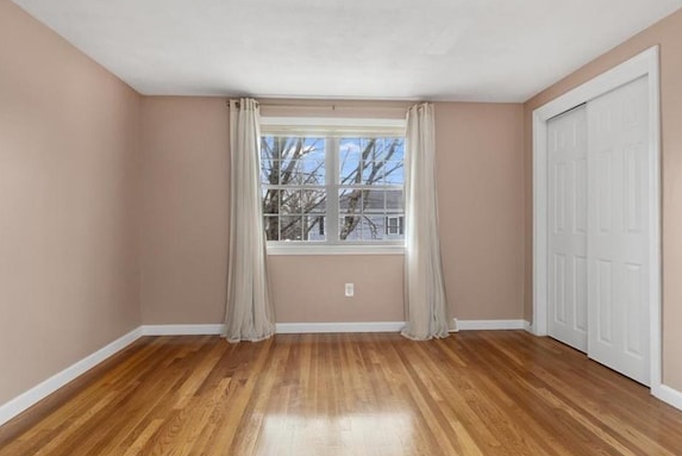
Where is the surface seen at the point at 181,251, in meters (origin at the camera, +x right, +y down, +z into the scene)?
(-1.63, 0.24, 4.18)

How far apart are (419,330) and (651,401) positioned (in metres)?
1.89

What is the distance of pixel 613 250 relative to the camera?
310 centimetres

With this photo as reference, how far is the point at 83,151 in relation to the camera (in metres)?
3.17

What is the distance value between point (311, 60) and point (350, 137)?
4.32 ft

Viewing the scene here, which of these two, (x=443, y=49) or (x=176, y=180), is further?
(x=176, y=180)

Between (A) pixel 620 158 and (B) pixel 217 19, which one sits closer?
(B) pixel 217 19

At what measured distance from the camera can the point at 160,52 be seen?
121 inches

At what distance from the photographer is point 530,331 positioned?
421cm

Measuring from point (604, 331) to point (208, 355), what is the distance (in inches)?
128

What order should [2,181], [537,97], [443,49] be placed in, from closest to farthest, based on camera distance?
[2,181], [443,49], [537,97]

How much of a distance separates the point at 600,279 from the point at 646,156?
40.1 inches

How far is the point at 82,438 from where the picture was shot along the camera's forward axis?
2.18 metres

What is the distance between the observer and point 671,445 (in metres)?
2.07

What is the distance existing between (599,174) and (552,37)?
3.79ft

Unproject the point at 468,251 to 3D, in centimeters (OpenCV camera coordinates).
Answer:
(136, 25, 434)

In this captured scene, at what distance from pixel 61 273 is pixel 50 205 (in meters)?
0.49

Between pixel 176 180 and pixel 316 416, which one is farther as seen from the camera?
pixel 176 180

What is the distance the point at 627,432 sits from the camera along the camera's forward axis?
7.22ft

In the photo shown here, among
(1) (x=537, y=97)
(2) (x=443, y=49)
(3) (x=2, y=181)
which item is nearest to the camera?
(3) (x=2, y=181)

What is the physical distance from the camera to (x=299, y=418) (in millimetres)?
2394

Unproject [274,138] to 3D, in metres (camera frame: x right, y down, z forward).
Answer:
(-0.72, -0.96, 4.37)

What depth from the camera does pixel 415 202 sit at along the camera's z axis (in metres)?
4.14
